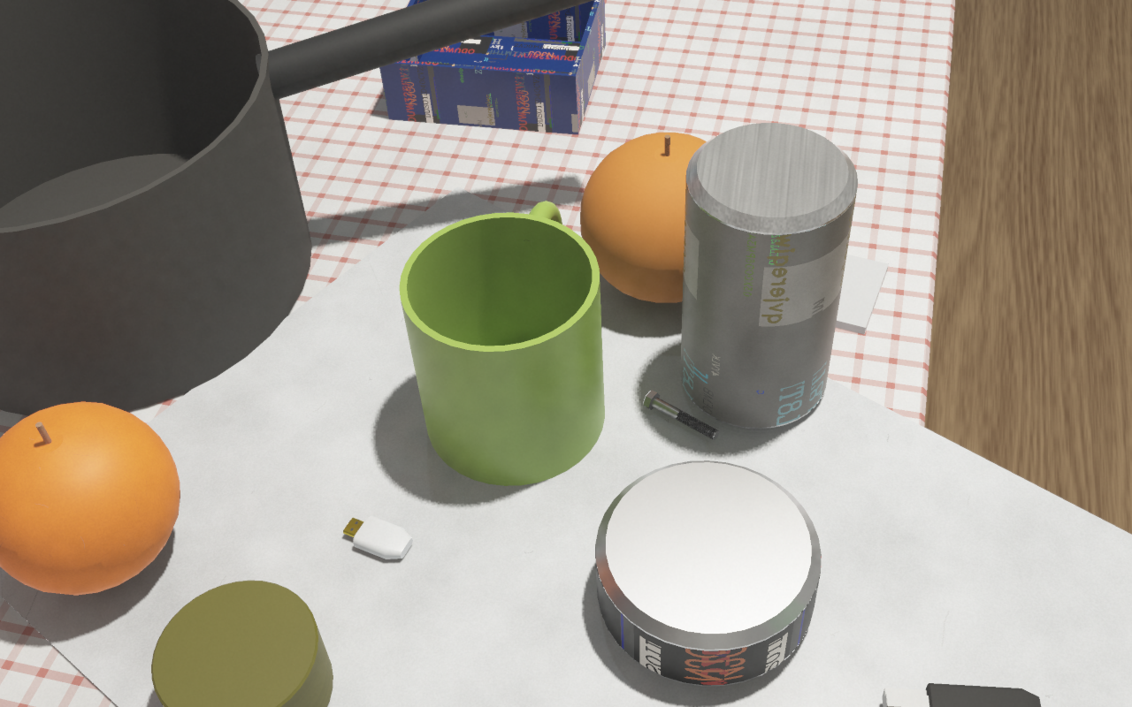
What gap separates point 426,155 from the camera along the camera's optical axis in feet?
2.283

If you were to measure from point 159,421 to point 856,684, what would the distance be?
32.5cm

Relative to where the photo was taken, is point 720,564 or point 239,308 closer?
point 720,564

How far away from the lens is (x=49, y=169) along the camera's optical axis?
68.4 cm

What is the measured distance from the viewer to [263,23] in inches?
31.38

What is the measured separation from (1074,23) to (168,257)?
6.399 ft

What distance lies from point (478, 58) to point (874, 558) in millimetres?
404

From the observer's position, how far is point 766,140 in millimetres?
492

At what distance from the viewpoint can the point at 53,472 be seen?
18.21 inches

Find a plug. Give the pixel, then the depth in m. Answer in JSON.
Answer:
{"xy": [378, 537], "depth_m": 0.511}

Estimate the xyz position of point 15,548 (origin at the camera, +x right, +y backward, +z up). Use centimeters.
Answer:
(-20.5, -46.3, -7.3)

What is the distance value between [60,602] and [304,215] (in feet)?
0.737

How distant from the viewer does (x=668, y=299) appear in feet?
1.900

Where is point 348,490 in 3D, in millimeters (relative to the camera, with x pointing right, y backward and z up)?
(-94, -537, -59)

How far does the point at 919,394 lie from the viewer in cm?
56.0

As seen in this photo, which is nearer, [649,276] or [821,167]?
[821,167]

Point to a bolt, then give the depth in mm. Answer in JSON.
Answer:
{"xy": [678, 414], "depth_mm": 549}

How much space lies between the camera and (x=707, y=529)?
18.57 inches

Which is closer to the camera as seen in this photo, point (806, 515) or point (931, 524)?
point (806, 515)
